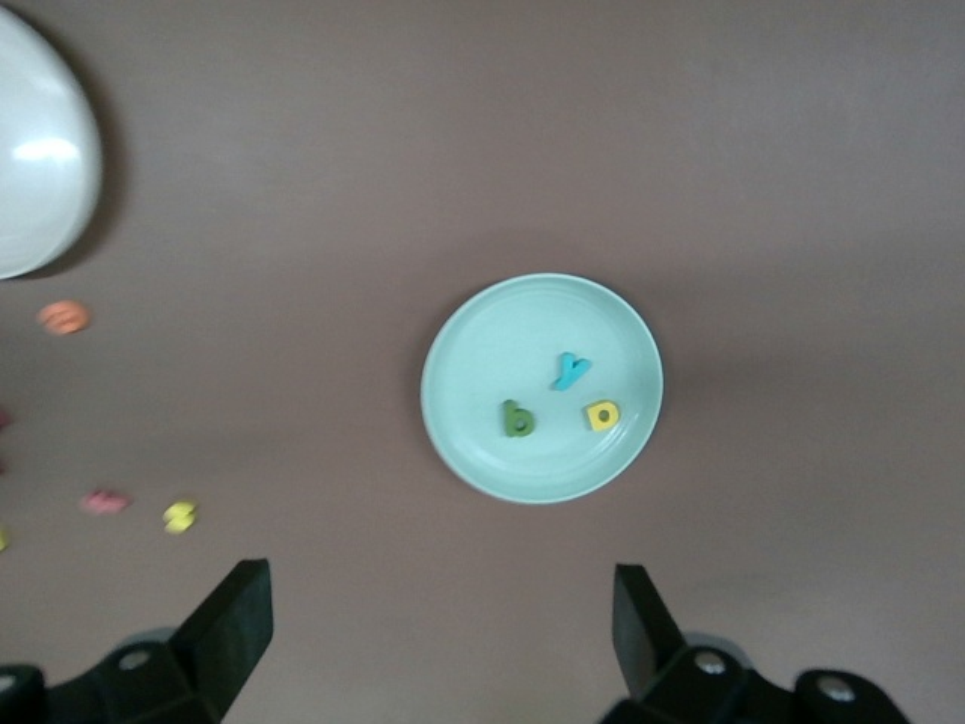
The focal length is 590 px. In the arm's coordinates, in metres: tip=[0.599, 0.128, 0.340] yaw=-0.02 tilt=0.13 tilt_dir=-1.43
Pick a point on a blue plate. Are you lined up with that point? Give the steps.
Blue plate: pixel (540, 347)
Where the gripper would land: (460, 343)
Gap right in the picture ≈ 0.066 m
Gap up in the picture ≈ -0.008 m
Picture right, in the arm's axes = (cos(yaw), sin(yaw)) = (cos(-0.02), sin(-0.02)) = (1.000, -0.020)
Picture up, in the arm's axes = (-sin(yaw), cos(yaw)) = (0.020, 1.000)
Move = gap right * picture right + gap up * picture up = 0.066 * (1.000, -0.020) + (-0.008) * (0.020, 1.000) = (0.066, -0.009) m
Goal = tip + move = (0.599, 0.128) + (0.066, -0.009) = (0.665, 0.119) m
Distance to move = sqrt(0.066^2 + (-0.009)^2) = 0.067 m
Lined up (within 0.02 m)? 0.067 >= 0.02, so no
